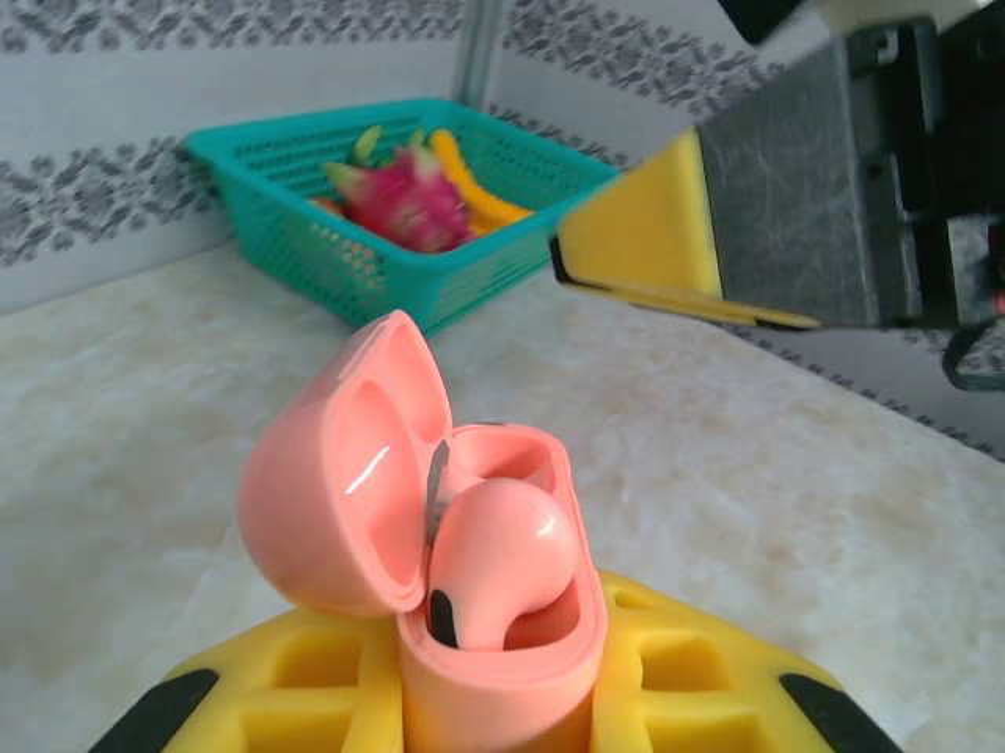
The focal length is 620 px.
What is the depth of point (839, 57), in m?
0.12
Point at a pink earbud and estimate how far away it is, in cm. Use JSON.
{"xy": [504, 557], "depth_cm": 6.0}
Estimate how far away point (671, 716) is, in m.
0.06
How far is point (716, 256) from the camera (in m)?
0.13
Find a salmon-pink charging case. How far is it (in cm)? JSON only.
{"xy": [333, 498], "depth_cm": 5.4}
